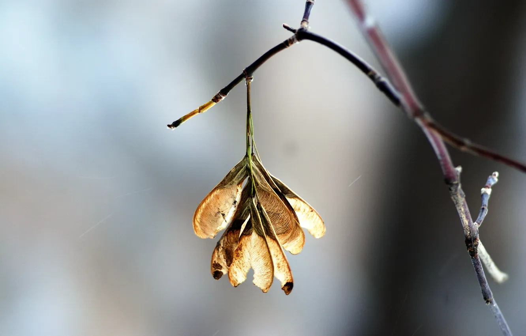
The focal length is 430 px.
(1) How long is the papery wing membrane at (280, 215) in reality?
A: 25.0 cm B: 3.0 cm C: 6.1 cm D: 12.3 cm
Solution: B
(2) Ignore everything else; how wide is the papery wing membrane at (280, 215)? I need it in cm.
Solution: 0.8 cm
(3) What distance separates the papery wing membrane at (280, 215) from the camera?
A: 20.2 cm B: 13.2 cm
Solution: B
